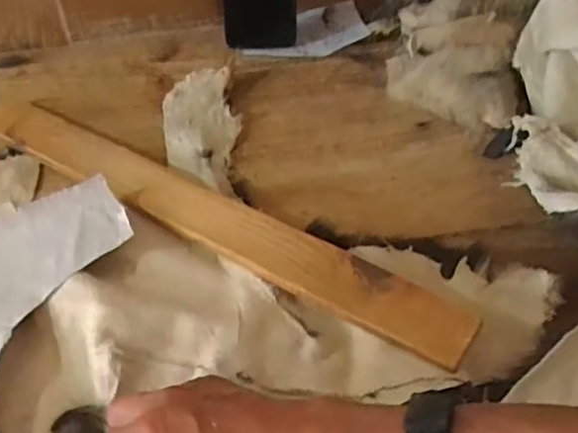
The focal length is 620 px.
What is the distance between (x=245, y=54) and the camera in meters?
0.659

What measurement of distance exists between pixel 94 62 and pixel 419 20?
347 mm

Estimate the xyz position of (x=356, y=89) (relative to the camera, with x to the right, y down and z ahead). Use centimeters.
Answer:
(6.9, -12.9, 62.5)

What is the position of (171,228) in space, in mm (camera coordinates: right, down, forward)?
(-92, 10, 481)

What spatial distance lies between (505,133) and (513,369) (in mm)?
217

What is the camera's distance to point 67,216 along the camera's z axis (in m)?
0.473

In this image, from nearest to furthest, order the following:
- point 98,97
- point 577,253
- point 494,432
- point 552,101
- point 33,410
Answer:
point 494,432 < point 33,410 < point 577,253 < point 552,101 < point 98,97

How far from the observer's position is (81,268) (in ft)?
1.464

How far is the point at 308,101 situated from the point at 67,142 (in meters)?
0.232

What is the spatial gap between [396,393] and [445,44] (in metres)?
0.371

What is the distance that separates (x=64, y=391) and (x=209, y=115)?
287 millimetres

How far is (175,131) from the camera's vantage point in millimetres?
567

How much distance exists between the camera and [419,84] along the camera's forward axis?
1.979 ft

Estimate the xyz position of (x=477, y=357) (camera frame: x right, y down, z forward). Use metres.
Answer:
(0.127, 0.095, 0.414)

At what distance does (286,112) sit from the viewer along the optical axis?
60.6 centimetres

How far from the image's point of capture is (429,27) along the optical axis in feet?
2.087

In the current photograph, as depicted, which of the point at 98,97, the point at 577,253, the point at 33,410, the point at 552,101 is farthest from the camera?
the point at 98,97

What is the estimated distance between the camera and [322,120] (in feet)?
1.964

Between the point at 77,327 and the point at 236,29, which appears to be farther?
the point at 236,29

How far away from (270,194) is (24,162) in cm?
22.2

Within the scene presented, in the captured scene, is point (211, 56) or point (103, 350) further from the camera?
point (211, 56)

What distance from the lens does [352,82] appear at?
0.633 metres

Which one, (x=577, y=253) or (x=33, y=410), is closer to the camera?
(x=33, y=410)
